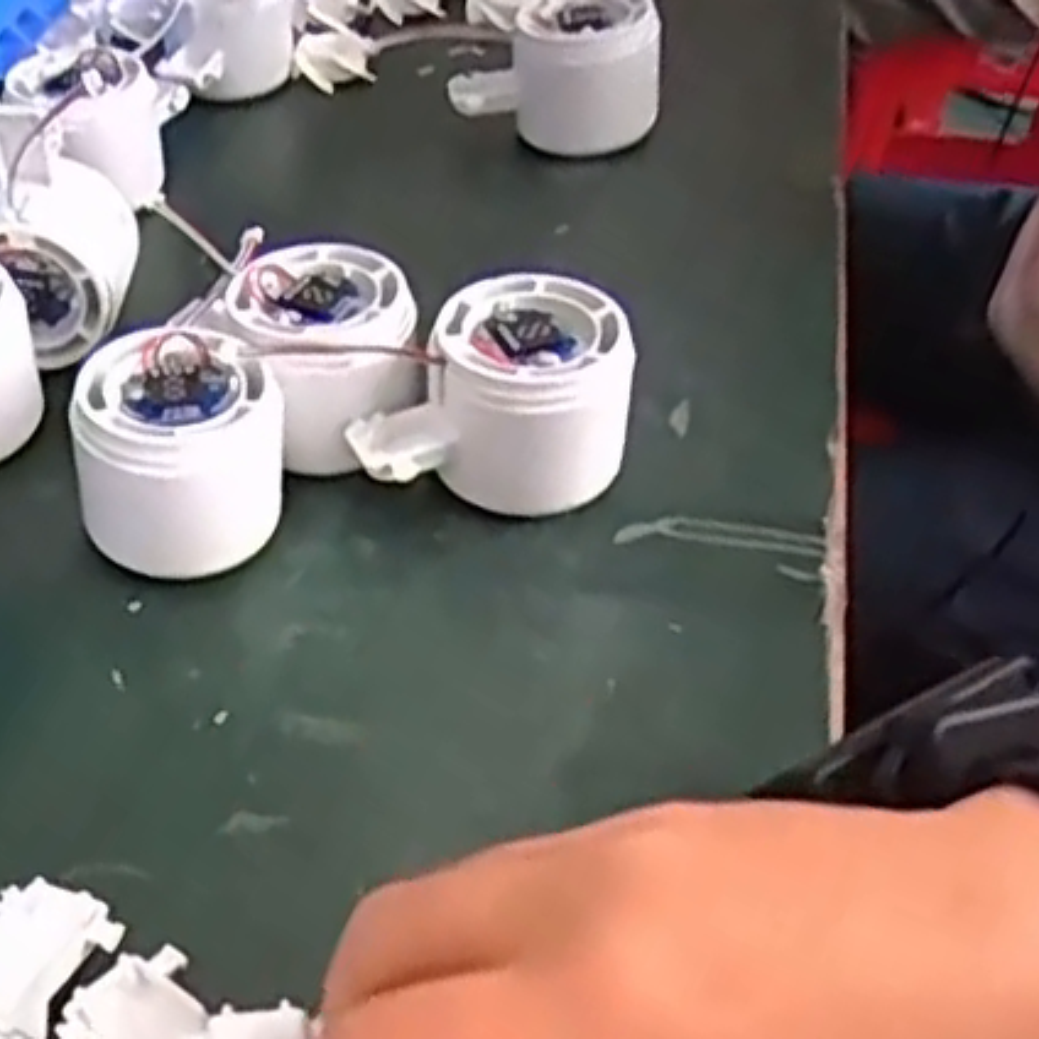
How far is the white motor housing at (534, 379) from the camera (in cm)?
41.6
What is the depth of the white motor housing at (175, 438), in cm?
39.9
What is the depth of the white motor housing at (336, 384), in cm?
43.2
